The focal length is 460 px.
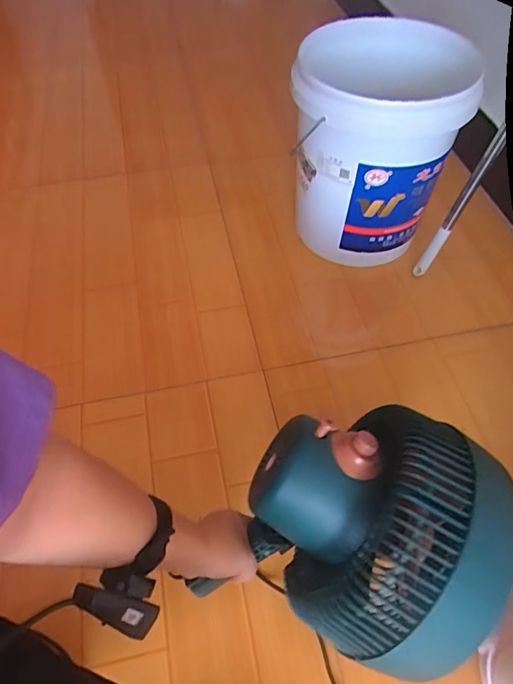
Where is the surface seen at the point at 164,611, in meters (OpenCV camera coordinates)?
(-0.113, 0.332, 0.566)

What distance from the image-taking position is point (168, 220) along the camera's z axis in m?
1.31

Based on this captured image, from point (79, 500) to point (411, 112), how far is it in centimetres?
64.4

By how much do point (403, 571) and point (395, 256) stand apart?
25.38 inches

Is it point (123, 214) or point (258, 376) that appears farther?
point (123, 214)

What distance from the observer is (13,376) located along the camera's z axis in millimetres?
250

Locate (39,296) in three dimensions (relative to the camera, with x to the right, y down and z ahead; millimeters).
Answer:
(-625, -131, 1321)

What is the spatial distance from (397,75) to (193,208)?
1.997ft

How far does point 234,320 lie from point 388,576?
1.770ft

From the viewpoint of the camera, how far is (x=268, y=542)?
0.50m

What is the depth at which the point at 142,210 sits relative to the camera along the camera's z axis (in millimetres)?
1212

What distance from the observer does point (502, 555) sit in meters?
0.39

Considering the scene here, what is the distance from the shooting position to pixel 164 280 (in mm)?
856

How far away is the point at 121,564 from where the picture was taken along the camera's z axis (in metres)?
0.39

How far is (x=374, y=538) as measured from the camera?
0.40 meters

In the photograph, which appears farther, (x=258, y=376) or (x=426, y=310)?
(x=426, y=310)

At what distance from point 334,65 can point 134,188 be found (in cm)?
54.5

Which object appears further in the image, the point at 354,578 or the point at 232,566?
the point at 232,566

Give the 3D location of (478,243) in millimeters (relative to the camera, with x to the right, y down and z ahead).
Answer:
(415, -184, 858)

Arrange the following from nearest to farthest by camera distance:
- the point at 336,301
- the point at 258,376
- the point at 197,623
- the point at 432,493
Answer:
the point at 432,493 < the point at 197,623 < the point at 258,376 < the point at 336,301

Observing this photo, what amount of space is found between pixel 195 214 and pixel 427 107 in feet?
2.43

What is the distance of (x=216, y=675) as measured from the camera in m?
0.53

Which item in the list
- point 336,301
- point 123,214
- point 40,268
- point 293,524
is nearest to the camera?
point 293,524
